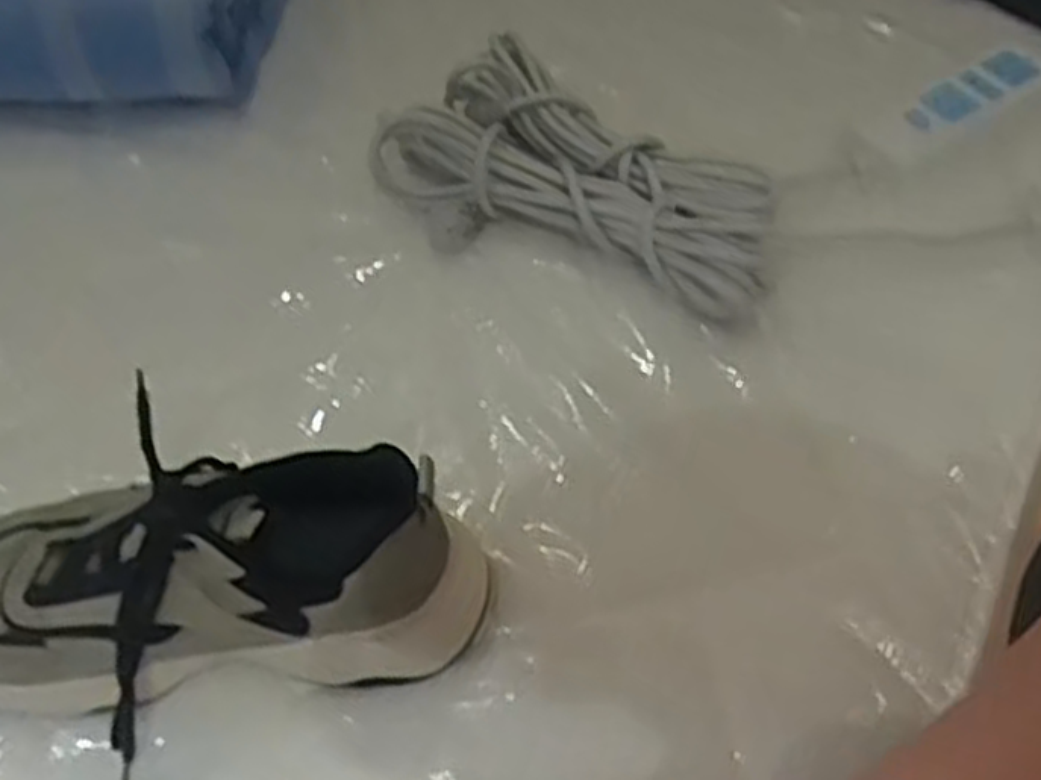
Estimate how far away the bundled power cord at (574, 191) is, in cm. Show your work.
Opposite edges: (394, 115), (752, 310)
Real span ≈ 26.0 cm
Span in pixels = √((752 − 394)² + (310 − 115)²) = 408 px
Focal length ≈ 1110 px
Distance = focal length × real span ÷ span in pixels = 1110 × 26.0 ÷ 408 = 70.7 cm
